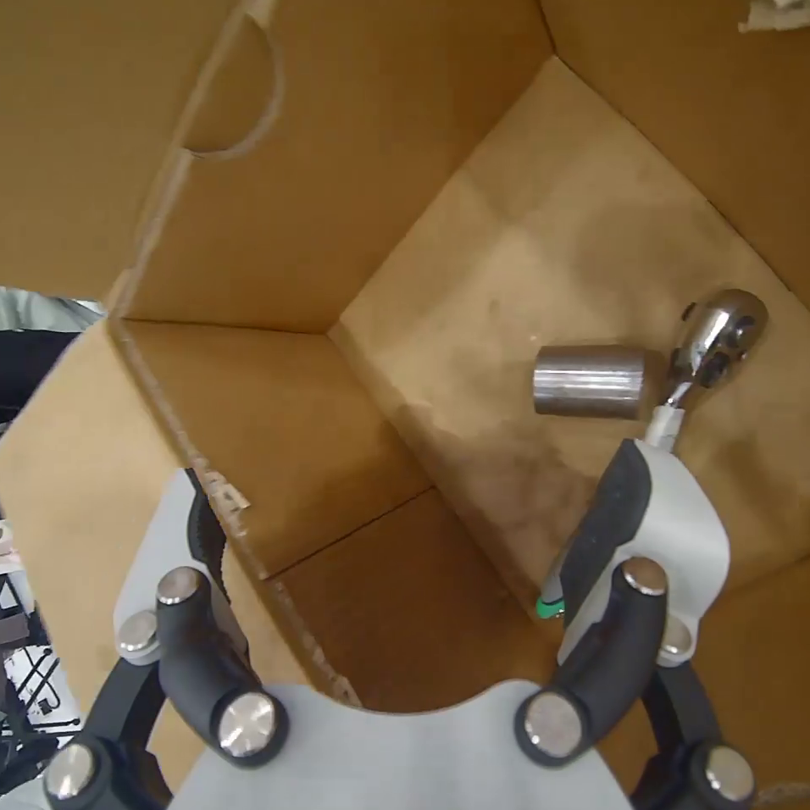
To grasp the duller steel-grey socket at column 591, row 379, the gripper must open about 3.9 cm.
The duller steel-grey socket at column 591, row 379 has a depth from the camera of 20.9 cm.
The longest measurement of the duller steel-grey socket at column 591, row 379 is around 7.0 cm.
